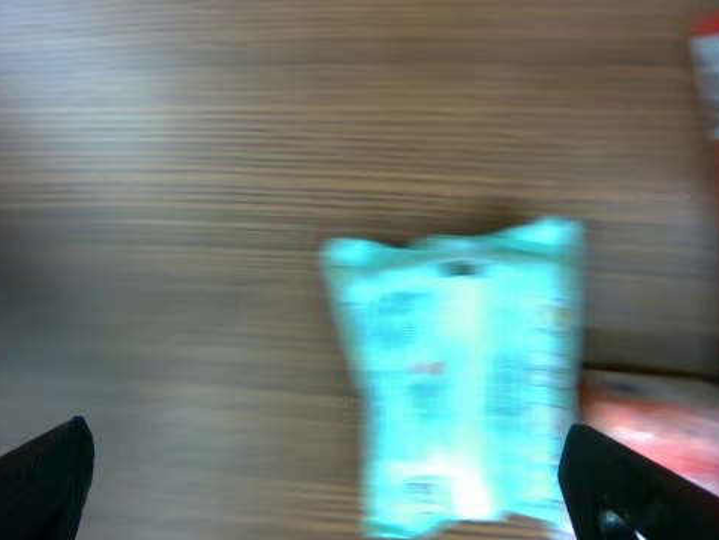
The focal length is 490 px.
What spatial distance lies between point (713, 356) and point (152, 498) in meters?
0.255

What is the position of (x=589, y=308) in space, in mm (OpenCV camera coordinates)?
(88, 15, 192)

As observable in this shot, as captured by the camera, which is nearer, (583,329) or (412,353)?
(412,353)

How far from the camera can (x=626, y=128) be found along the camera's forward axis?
0.172m

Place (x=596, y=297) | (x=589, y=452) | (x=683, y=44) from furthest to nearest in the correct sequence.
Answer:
(x=596, y=297) > (x=683, y=44) > (x=589, y=452)

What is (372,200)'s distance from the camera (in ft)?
0.604

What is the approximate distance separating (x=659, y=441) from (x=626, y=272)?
6.0 centimetres

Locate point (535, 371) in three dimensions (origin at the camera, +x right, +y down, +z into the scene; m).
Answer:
(0.058, 0.034, 0.166)

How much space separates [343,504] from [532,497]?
0.090 meters

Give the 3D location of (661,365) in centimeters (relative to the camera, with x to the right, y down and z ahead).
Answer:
(11.7, 3.7, 19.7)

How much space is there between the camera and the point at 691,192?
177 millimetres

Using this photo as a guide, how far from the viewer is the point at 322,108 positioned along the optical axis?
0.576 feet

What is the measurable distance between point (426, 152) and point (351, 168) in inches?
1.10

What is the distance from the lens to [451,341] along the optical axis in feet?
0.536

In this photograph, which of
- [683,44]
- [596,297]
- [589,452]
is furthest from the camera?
[596,297]

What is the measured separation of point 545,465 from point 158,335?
0.531 feet

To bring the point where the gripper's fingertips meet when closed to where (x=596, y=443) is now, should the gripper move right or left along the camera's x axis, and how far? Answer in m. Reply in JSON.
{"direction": "right", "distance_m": 0.048}

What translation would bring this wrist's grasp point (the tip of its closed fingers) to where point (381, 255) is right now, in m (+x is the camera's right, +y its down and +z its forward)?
(0.014, -0.040, 0.083)

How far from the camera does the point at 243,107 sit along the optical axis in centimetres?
17.7

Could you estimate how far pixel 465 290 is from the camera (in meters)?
0.159

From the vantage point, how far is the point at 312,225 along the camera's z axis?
7.42 inches

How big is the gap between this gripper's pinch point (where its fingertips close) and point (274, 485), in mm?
151

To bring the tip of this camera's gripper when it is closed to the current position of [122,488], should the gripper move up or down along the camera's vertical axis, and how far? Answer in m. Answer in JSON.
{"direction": "down", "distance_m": 0.074}

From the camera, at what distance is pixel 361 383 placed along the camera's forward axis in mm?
207

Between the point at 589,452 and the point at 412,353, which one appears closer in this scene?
the point at 589,452

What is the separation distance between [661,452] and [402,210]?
0.405 feet

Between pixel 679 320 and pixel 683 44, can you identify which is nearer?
pixel 683 44
